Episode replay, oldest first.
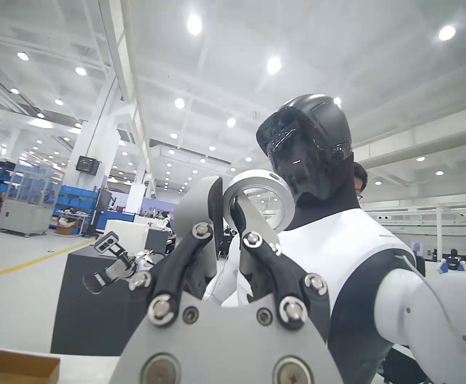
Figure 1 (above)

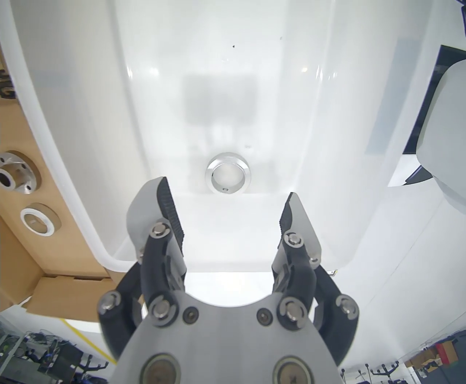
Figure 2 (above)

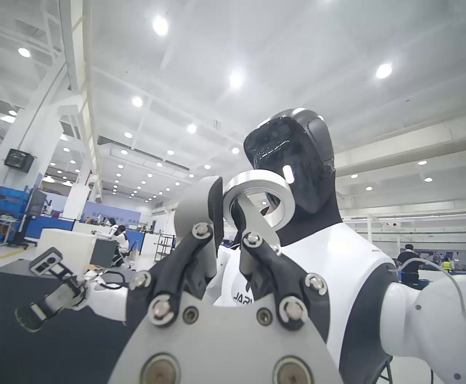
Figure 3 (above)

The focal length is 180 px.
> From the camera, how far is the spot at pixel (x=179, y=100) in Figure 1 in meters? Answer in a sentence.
The camera is separated from the spot at pixel (x=179, y=100) in Figure 1 by 5.12 metres.
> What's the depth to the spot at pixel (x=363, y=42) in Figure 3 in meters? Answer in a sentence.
The distance from the camera to the spot at pixel (x=363, y=42) in Figure 3 is 3.09 metres.
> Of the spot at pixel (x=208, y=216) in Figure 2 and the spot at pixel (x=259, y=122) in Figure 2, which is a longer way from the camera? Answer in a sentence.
Depth comparison of the spot at pixel (x=208, y=216) in Figure 2 and the spot at pixel (x=259, y=122) in Figure 2: the farther is the spot at pixel (x=208, y=216) in Figure 2.
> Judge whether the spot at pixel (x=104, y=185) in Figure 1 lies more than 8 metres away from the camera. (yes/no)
no
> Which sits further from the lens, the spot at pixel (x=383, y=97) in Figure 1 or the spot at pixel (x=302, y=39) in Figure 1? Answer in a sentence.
As for the spot at pixel (x=302, y=39) in Figure 1 and the spot at pixel (x=383, y=97) in Figure 1, the farther away is the spot at pixel (x=383, y=97) in Figure 1.
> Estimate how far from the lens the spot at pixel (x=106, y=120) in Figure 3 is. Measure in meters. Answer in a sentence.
The distance from the camera to the spot at pixel (x=106, y=120) in Figure 3 is 5.65 metres.
